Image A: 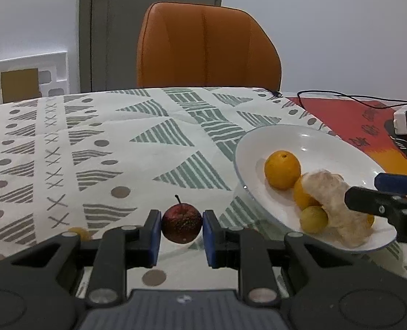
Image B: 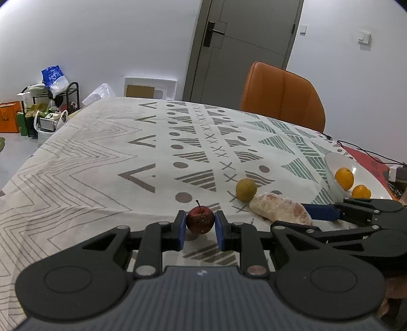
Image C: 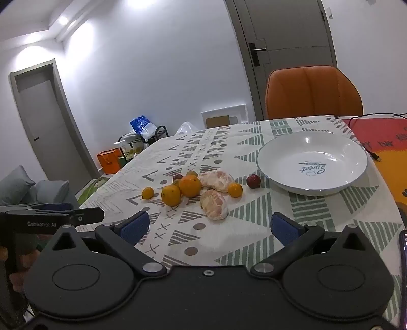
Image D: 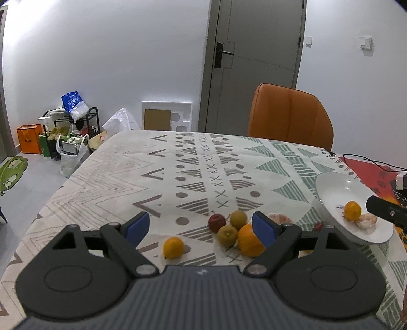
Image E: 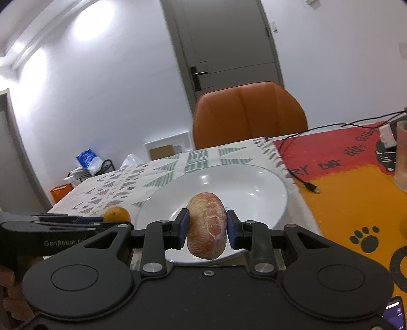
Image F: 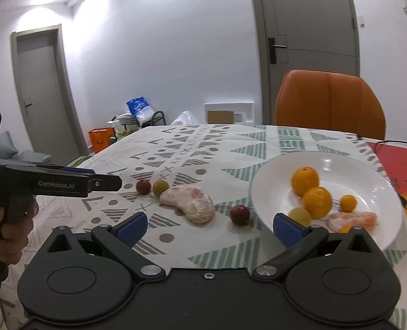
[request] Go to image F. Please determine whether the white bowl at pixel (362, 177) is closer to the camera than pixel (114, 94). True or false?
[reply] True.
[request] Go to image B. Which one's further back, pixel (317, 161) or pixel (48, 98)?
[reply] Pixel (48, 98).
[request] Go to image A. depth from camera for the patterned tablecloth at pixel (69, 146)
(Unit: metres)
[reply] 0.305 metres.
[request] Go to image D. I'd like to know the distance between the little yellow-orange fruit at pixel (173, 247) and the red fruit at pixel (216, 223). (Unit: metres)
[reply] 0.070 metres.
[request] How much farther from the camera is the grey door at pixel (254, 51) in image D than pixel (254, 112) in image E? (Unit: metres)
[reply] 0.619 metres.
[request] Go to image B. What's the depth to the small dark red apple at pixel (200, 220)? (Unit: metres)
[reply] 0.142 metres.
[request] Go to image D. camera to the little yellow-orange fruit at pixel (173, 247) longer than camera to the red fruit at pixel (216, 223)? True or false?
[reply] False.
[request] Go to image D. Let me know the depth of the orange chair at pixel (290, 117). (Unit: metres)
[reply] 0.799 metres.
